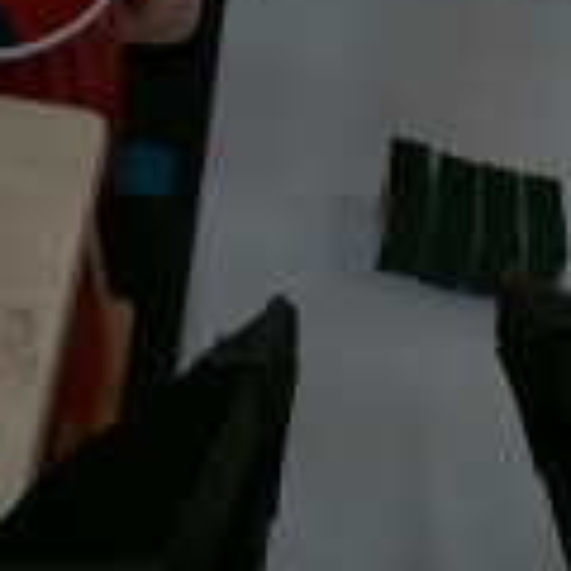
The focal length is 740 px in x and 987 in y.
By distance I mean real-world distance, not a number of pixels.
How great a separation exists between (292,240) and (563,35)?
0.730 feet

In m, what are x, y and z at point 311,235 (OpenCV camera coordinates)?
(0.014, -0.019, 0.378)

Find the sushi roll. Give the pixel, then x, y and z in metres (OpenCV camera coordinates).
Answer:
(478,216), at (0.092, -0.025, 0.347)

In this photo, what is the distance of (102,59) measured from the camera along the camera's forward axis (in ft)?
0.991

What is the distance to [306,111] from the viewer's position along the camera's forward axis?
410 mm

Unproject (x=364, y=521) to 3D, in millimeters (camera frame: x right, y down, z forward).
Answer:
(34, 75, 323)

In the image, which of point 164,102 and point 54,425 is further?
point 164,102

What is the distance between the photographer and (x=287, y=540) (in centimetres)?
31.8

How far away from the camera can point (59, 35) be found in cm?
27.6

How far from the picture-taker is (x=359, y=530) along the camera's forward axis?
321mm

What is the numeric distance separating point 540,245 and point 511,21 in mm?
162

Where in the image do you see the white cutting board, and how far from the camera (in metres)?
(340,111), 0.412 metres

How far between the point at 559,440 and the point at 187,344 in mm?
245

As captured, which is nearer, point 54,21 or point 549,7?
point 54,21

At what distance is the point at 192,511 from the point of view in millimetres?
85

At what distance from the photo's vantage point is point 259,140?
1.310ft

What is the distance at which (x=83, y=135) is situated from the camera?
0.850 feet

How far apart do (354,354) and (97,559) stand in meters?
0.282
